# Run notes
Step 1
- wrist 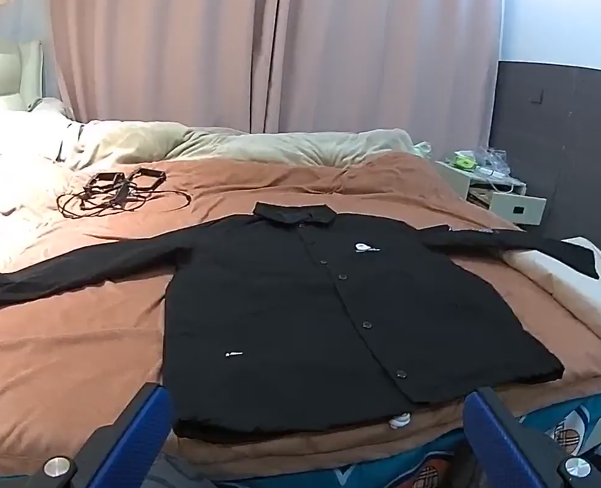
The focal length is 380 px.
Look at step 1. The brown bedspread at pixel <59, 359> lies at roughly 358 mm from the camera.
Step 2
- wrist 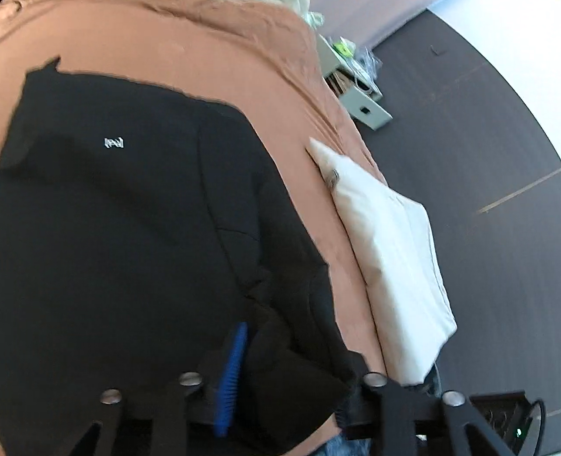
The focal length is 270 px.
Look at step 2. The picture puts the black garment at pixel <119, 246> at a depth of 153 mm.
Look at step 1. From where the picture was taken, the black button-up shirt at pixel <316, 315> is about 468 mm away.
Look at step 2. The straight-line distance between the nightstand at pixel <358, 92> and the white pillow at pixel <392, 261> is 1107 mm.
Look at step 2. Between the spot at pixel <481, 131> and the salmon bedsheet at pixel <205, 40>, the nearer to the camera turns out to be the salmon bedsheet at pixel <205, 40>.
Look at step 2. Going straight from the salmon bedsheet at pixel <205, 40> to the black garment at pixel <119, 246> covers 505 mm.
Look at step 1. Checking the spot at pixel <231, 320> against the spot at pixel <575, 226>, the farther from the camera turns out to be the spot at pixel <575, 226>.
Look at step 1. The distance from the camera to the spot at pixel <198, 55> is 1631 mm.
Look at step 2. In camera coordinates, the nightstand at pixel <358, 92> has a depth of 1179 mm.
